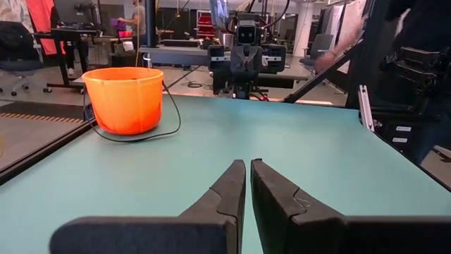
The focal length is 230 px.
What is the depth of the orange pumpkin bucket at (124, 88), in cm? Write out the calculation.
True size ~ 15.3 cm
Opposite edges: (91, 100), (161, 100)
Size in pixels = 161 - 91 = 70 px
Depth = focal length * true size / size in pixels = 230 * 15.3 / 70 = 50.3 cm
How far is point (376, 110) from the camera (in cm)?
76.9
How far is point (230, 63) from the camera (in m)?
0.544
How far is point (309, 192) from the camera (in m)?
0.366
